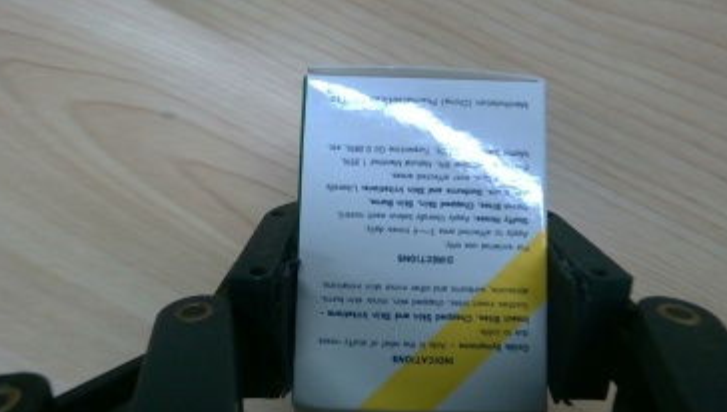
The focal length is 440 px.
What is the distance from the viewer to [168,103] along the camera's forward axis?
0.137 metres

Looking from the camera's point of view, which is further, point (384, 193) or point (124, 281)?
point (124, 281)

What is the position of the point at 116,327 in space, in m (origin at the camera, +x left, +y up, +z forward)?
(0.073, -0.036, 0.129)

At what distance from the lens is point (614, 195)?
13.6 centimetres

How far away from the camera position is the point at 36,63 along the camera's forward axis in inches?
5.43

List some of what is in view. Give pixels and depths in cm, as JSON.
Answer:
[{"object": "small box", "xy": [424, 245], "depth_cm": 6.9}]

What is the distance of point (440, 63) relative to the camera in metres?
0.140

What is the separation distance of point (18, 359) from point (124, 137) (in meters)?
0.072

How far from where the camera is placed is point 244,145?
0.446ft

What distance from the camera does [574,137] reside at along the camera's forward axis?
0.138m

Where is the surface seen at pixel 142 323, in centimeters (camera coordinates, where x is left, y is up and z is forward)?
(6.6, -3.5, 12.9)

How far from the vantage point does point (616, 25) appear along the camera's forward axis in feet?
0.468

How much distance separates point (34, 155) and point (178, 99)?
0.047 metres

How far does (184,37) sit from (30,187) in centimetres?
6.6

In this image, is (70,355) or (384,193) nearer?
(384,193)

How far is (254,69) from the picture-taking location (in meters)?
0.139

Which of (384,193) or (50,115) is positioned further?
(50,115)
